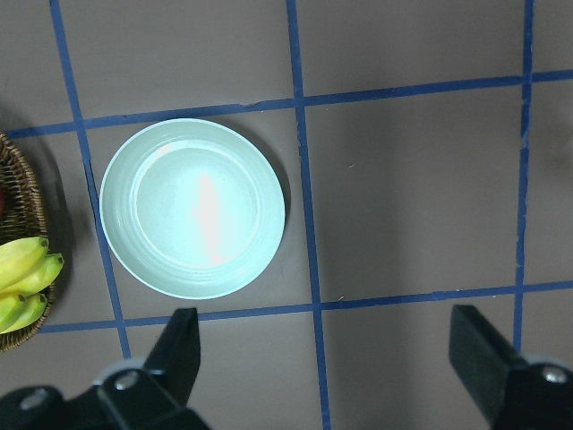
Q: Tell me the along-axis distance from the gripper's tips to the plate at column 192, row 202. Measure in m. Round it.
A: Looks like 0.31 metres.
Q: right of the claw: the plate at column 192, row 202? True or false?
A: false
